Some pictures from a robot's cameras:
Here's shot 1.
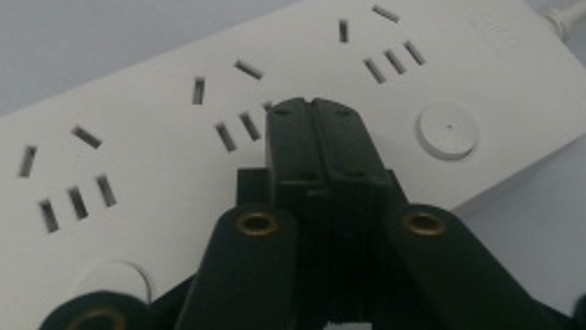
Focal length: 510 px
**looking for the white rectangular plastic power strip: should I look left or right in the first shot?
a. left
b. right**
a

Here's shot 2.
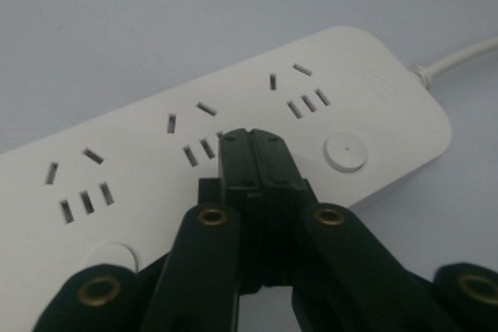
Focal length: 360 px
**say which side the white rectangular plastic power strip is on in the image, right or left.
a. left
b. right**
a

